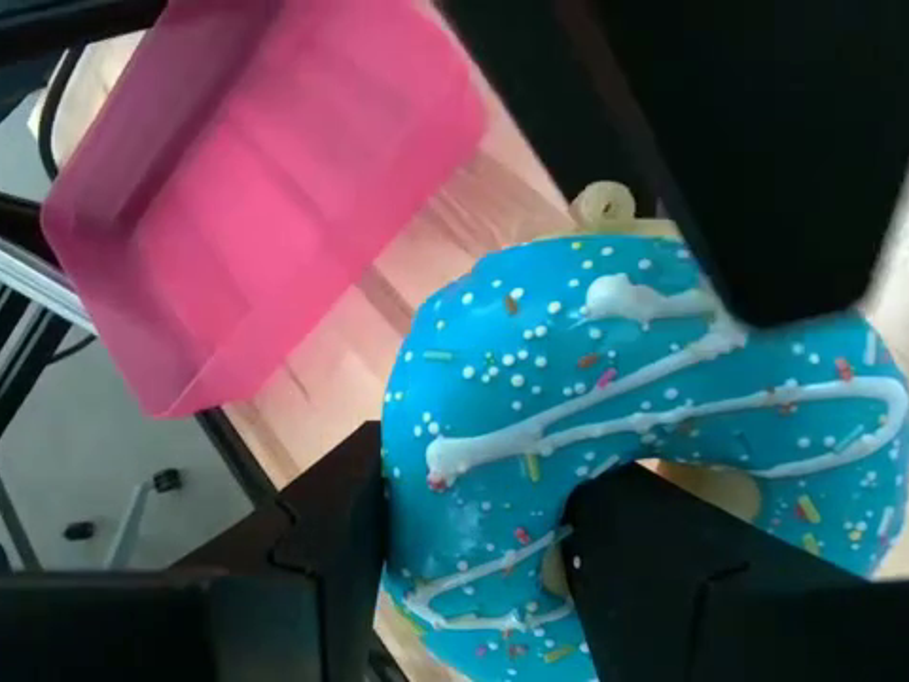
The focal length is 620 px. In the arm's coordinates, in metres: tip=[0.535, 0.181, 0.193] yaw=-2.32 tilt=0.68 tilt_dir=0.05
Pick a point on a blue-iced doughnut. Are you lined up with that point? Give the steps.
Blue-iced doughnut: pixel (582, 366)
Going straight down, the gripper lands at: (471, 448)
Error right in the image ≈ 0.026 m
Error up in the image ≈ 0.012 m
Image right, in the arm's axes = (cos(yaw), sin(yaw)) = (cos(-2.32), sin(-2.32)) = (-0.681, -0.732)
Image up, in the arm's axes = (-sin(yaw), cos(yaw)) = (0.732, -0.681)
Move = error right × image right + error up × image up = 0.026 × (-0.681, -0.732) + 0.012 × (0.732, -0.681) = (-0.009, -0.027) m
Goal = tip + move = (0.535, 0.181) + (-0.009, -0.027) = (0.526, 0.154) m
Distance to move = √((-0.009)² + (-0.027)²) = 0.028 m
Lined up (within 0.02 m)? 0.028 ≥ 0.02, so no
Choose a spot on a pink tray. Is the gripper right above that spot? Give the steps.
Pink tray: pixel (286, 129)
Going straight down, the gripper lands at: (471, 448)
Error right in the image ≈ -0.212 m
Error up in the image ≈ 0.181 m
Image right, in the arm's axes = (cos(yaw), sin(yaw)) = (cos(-2.32), sin(-2.32)) = (-0.681, -0.732)
Image up, in the arm's axes = (-sin(yaw), cos(yaw)) = (0.732, -0.681)
Move = error right × image right + error up × image up = -0.212 × (-0.681, -0.732) + 0.181 × (0.732, -0.681) = (0.277, 0.032) m
Goal = tip + move = (0.535, 0.181) + (0.277, 0.032) = (0.812, 0.213) m
Distance to move = √(0.277² + 0.032²) = 0.279 m
Lined up (within 0.02 m)? 0.279 ≥ 0.02, so no
